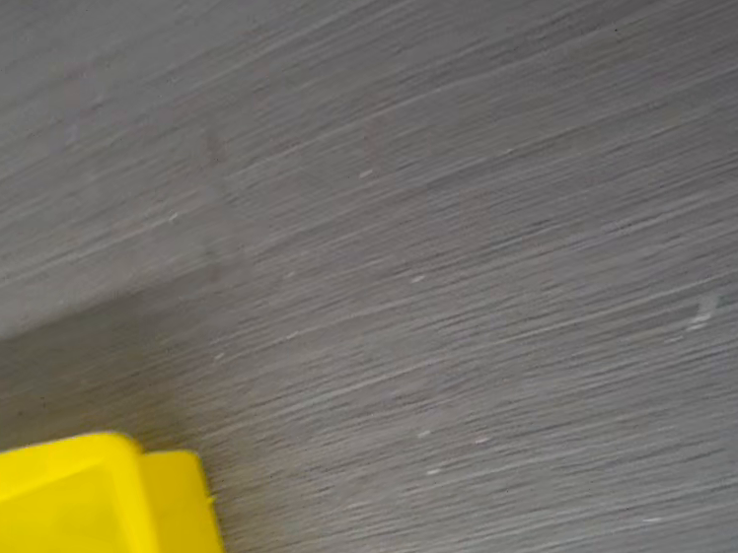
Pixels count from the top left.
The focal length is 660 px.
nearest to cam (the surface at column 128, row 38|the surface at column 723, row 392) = The surface at column 723, row 392
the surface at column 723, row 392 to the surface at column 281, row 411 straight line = 16.6 centimeters
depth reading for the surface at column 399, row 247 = 27.7 centimeters
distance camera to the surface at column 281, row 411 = 27.3 centimeters
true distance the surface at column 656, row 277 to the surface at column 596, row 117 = 6.2 centimeters
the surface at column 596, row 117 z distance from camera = 27.2 centimeters
